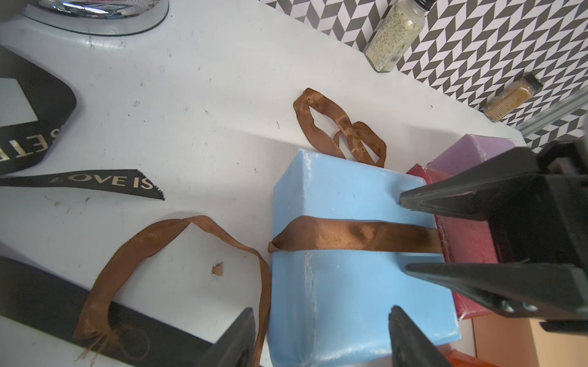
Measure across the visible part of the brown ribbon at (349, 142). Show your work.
True size ≈ 15.5 cm
Edges: (293, 103), (383, 166)
Size in the image = √((383 - 293)² + (166 - 103)²) = 110 px
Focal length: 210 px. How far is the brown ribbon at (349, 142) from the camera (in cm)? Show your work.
Distance = focal length · true size / size in the image = 210 · 15.5 / 110 = 29.6 cm
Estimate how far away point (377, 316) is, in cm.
13.3
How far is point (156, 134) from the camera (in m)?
0.197
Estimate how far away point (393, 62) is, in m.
0.399
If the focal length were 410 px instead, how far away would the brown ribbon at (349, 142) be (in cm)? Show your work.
Distance = focal length · true size / size in the image = 410 · 15.5 / 110 = 57.8 cm
